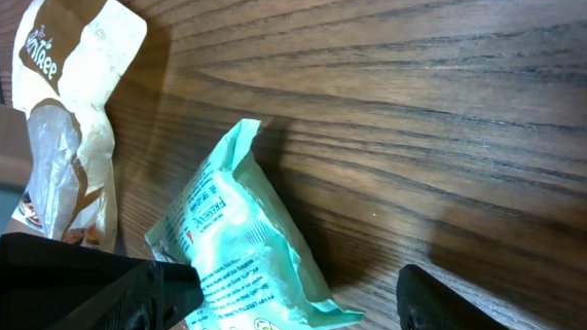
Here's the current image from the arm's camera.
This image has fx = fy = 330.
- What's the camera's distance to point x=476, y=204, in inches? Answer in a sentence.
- From the viewpoint of this photo, point x=476, y=204 is 3.7 in away.
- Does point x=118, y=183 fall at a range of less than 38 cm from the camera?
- Yes
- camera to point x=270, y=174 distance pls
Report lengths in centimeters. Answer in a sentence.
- In this image, the depth of point x=270, y=174 is roughly 14.0 cm.
